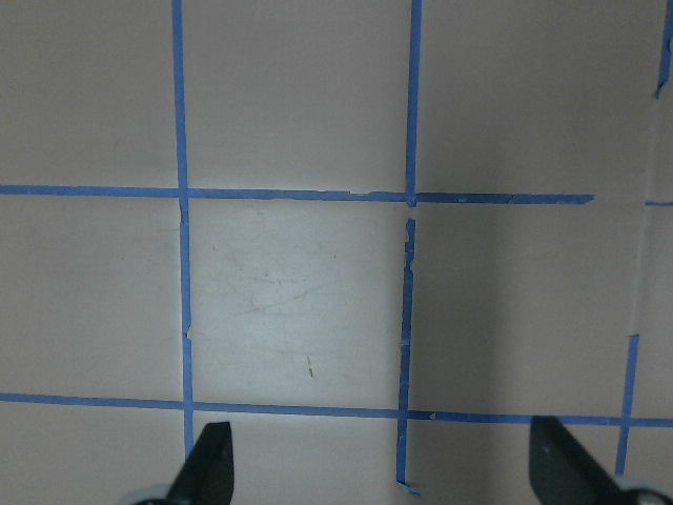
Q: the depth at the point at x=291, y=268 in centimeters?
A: 52.2 cm.
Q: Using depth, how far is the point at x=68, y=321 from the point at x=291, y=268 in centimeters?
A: 25.9 cm.
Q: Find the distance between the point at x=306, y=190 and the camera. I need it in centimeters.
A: 50.9 cm.
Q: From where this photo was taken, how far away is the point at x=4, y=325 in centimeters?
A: 54.8 cm.
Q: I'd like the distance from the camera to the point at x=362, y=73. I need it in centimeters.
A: 49.0 cm.
